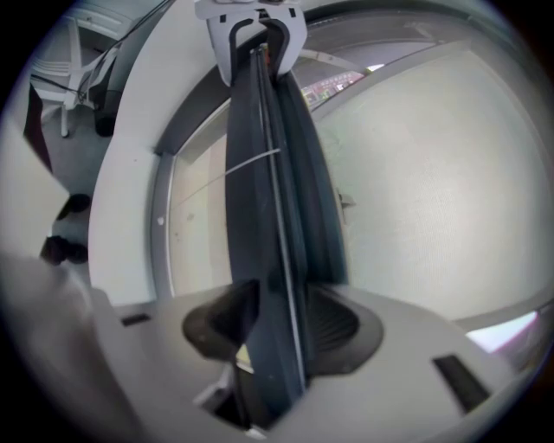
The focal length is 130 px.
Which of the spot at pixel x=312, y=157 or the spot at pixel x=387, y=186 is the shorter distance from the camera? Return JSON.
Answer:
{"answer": "spot at pixel x=312, y=157"}
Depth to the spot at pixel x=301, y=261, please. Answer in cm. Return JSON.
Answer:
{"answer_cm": 11.6}
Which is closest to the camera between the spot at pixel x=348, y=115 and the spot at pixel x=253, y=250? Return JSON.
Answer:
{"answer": "spot at pixel x=253, y=250"}
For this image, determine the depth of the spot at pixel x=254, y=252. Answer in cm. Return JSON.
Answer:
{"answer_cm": 13.4}
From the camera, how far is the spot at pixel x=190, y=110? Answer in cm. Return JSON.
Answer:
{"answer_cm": 36.2}
